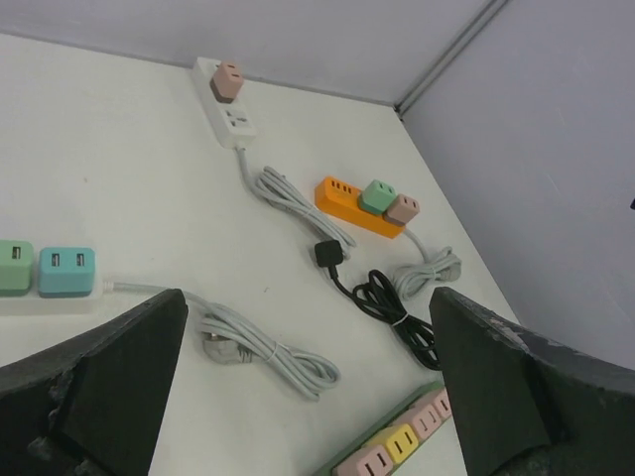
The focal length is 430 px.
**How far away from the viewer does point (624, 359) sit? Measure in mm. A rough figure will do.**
757 millimetres.

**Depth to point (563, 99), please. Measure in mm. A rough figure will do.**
795 millimetres.

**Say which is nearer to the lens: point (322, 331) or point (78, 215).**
Point (78, 215).

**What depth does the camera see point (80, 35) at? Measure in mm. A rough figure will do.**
582 millimetres.

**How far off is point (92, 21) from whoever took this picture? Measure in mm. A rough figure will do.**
572 millimetres.

